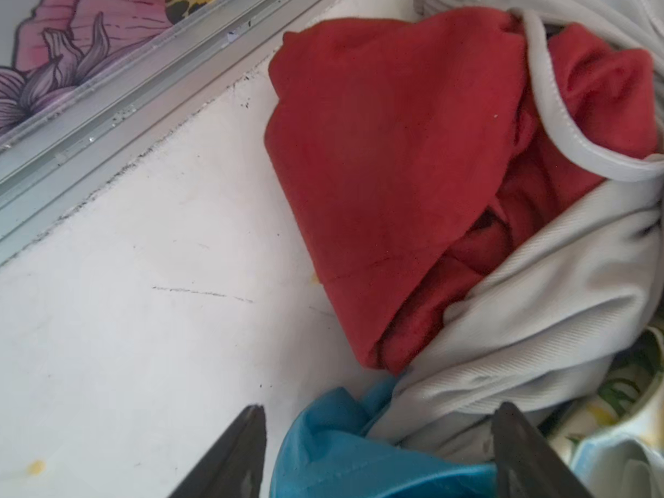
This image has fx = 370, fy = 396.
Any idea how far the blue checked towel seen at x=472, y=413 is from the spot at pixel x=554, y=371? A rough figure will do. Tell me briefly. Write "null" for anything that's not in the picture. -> null
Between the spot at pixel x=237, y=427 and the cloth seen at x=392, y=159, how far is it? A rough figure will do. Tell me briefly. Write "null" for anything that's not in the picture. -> About 9 cm.
